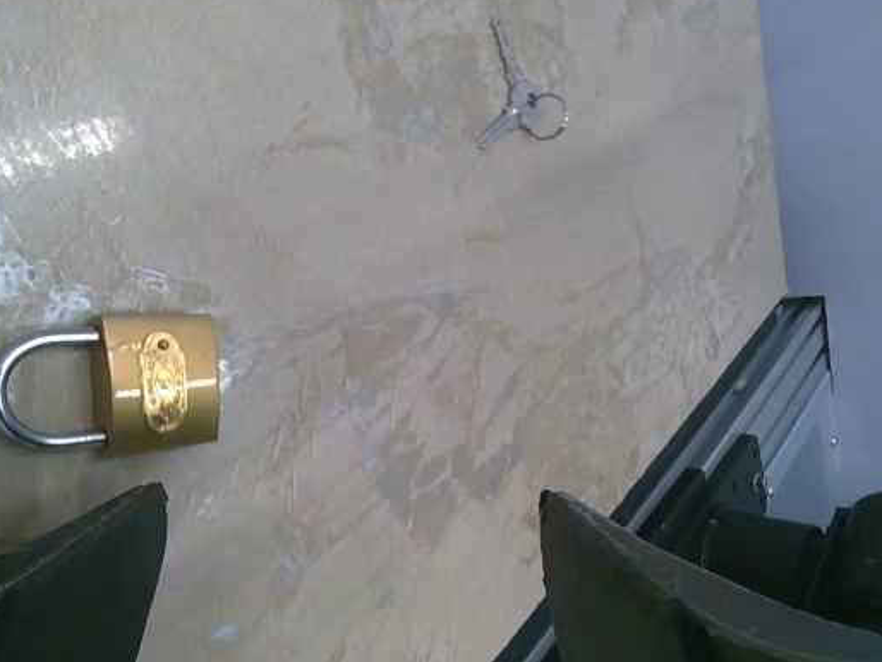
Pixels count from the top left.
> What's the sideways correction so the jaws line up with the padlock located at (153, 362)? [inches]
Close to 2.1 inches left.
> Would the padlock remain out ahead of the end effector after it moves 0.68 inches forward? Yes or no?
yes
